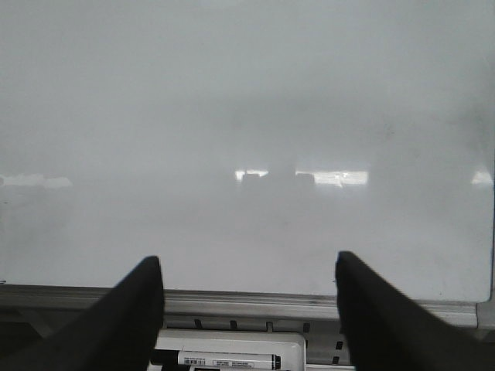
lateral delta fingertips to the marker located at (182,355)
Answer in centimetres. Format: JSON Use signs: + is right. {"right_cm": -7.2}
How far forward is the marker located at (182,355), measured from the fingertips along where the gripper points, in centimetres? Format: JSON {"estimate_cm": 22.9}
Vertical offset of the marker located at (182,355) w.r.t. gripper axis, gripper frame. Answer in centimetres. Format: JSON Positive means down. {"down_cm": 26.2}
